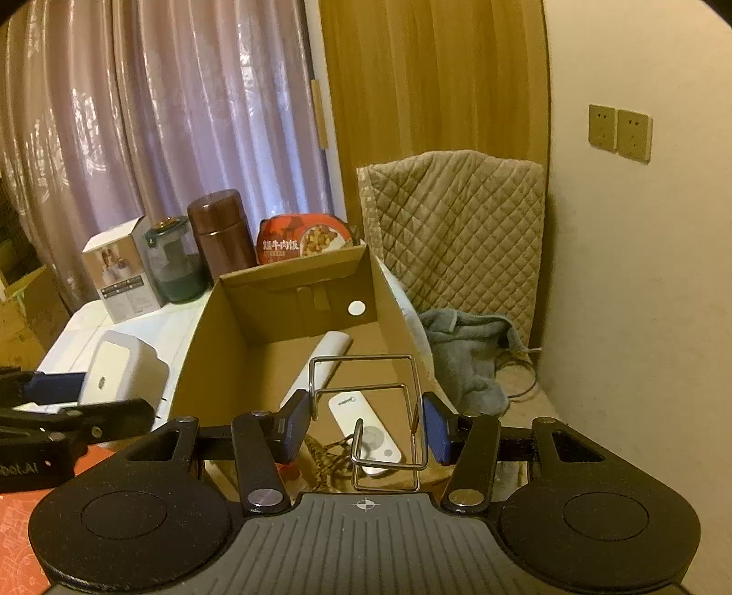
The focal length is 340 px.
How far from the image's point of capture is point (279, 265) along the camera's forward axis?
438 millimetres

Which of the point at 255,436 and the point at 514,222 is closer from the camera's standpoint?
the point at 255,436

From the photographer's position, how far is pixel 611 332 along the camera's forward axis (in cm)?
59.4

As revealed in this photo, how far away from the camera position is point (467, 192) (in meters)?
0.648

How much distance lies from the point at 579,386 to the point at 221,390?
2.631 ft

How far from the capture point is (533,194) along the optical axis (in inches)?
25.56

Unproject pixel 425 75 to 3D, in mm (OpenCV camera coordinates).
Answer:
(121, -479, 551)

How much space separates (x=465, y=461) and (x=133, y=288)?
73.2 centimetres

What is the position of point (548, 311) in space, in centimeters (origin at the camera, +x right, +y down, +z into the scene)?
(50.1, -1.5, 83.7)

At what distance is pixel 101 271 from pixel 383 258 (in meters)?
0.595

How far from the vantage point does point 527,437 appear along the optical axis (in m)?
0.081

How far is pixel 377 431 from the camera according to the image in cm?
34.6

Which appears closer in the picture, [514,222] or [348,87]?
[348,87]

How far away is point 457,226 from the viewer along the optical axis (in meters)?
0.681

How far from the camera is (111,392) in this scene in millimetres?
143

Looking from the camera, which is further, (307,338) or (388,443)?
(307,338)

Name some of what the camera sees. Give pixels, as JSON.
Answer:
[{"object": "bent wire rack", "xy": [366, 408]}]

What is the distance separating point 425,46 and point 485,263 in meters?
0.488
